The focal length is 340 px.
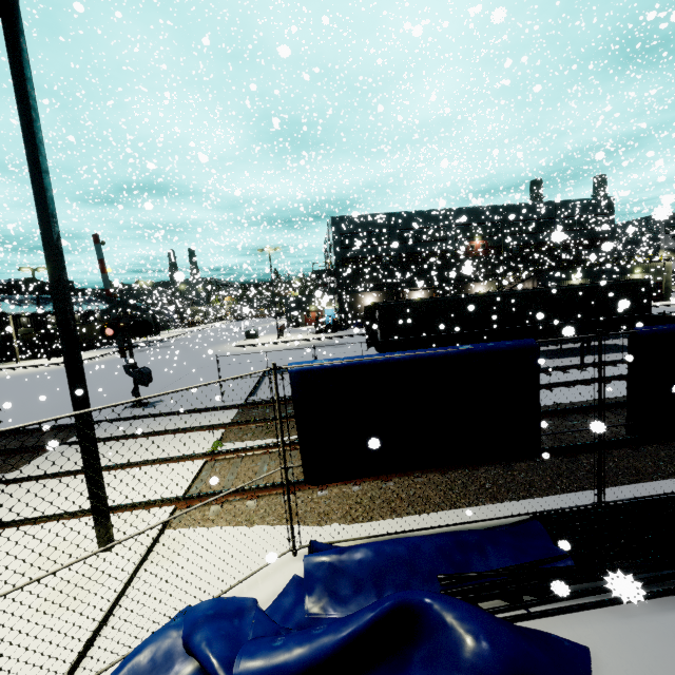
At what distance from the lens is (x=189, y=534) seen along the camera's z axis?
6.29 meters

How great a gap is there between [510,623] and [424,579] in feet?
3.84

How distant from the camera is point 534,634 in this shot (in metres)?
3.76

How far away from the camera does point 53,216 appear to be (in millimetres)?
5230

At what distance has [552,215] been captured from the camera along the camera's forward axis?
48.2 meters

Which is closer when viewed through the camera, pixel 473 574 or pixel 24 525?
pixel 473 574

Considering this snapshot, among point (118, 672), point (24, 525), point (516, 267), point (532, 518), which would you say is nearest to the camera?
point (118, 672)

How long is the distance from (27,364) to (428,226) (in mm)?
49650

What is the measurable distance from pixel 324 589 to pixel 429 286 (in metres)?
45.0

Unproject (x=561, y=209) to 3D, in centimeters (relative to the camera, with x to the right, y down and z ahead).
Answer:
(3188, -1823, 4800)

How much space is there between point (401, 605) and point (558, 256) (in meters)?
55.2

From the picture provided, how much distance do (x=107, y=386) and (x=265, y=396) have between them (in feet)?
41.4

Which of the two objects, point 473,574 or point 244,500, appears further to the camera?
point 244,500

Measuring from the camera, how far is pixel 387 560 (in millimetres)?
4805

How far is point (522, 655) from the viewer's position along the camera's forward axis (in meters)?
3.32

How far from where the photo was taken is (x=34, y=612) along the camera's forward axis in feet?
15.5

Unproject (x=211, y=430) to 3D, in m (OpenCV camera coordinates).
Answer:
(-4.16, 3.08, 11.13)

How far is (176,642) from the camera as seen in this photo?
406 centimetres

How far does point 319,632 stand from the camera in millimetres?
3662

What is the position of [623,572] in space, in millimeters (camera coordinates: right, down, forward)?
(3735, 3061, 4402)

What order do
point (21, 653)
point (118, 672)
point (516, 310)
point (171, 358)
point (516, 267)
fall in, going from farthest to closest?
point (516, 267)
point (171, 358)
point (516, 310)
point (21, 653)
point (118, 672)

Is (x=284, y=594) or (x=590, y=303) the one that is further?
(x=590, y=303)

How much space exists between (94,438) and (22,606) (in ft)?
7.70
